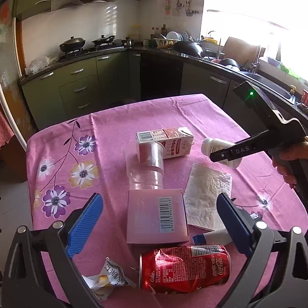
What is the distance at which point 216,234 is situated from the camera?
0.187 meters

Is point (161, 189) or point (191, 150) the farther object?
point (191, 150)

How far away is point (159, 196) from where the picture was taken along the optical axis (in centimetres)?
19.3

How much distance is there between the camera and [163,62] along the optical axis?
1.074 m

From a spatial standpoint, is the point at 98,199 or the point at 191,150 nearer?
the point at 98,199

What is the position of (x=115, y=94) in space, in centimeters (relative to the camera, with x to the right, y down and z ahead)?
(-48.7, -75.6, 170.6)

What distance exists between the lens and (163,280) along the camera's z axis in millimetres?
113

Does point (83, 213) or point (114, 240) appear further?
point (114, 240)

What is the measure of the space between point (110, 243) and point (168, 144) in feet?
0.681

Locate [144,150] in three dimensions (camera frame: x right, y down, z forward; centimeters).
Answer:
(-1.7, -0.5, 25.0)

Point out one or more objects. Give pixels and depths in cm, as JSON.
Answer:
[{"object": "red-and-white carton", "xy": [165, 144], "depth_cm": 28.0}, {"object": "pink barcoded box", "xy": [157, 219], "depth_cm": 17.1}]

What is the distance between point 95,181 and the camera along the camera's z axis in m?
0.267

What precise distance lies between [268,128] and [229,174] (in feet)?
0.506

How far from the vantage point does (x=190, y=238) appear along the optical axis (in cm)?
19.8

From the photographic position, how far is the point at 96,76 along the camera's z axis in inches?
54.69

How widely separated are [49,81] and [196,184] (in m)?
1.625

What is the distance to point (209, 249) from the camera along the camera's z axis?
0.462 ft

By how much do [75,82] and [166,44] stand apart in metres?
1.036
